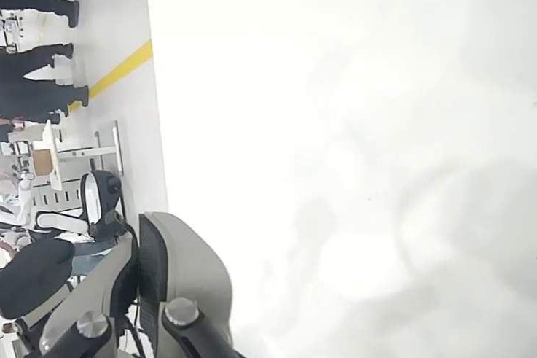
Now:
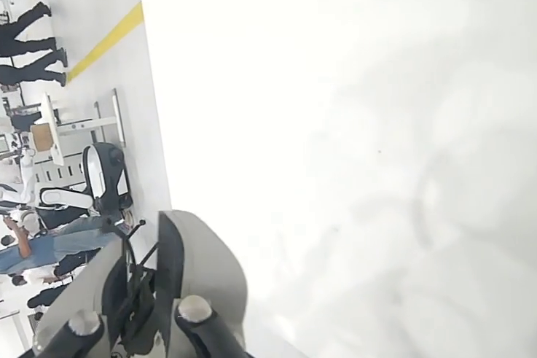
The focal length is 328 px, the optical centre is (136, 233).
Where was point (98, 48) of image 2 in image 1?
[101, 81]
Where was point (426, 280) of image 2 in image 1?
[412, 309]
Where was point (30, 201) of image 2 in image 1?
[25, 224]
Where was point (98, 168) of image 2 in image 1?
[95, 195]
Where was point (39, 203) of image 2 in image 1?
[34, 226]
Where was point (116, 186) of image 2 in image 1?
[111, 213]
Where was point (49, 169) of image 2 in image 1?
[46, 193]
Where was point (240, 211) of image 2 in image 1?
[236, 239]
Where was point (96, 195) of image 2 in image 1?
[92, 221]
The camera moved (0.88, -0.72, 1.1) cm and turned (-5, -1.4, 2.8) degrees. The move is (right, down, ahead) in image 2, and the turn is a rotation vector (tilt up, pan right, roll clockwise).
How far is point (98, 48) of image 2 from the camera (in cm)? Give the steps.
Same point in image 1: (101, 81)
Lens distortion: small
Corrected for the turn = (101, 81) rotated by (5, 1.4, -2.8) degrees = (99, 47)
Disparity in x = 99 - 98 = 1 px, too small to triangulate
Estimated depth ≈ 288.5 cm
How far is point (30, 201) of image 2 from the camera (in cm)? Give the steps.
Same point in image 1: (25, 224)
Lens distortion: small
Corrected for the turn = (25, 224) rotated by (5, 1.4, -2.8) degrees = (32, 201)
Disparity in x = 32 - 30 = 2 px, too small to triangulate
Estimated depth ≈ 285.4 cm
